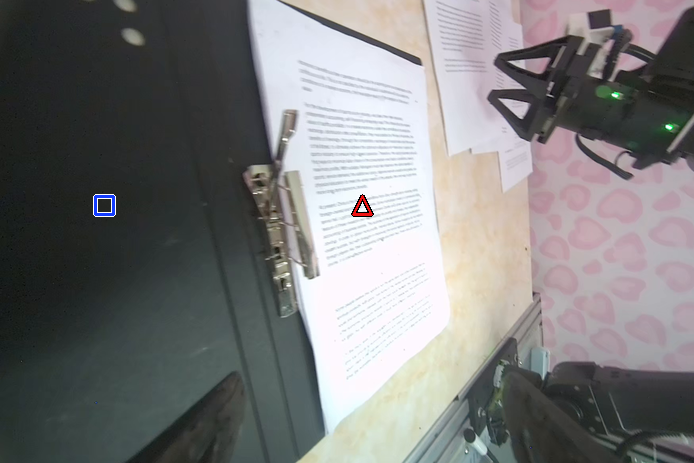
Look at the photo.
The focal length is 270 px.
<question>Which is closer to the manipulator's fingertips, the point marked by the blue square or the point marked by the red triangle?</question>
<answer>the point marked by the blue square</answer>
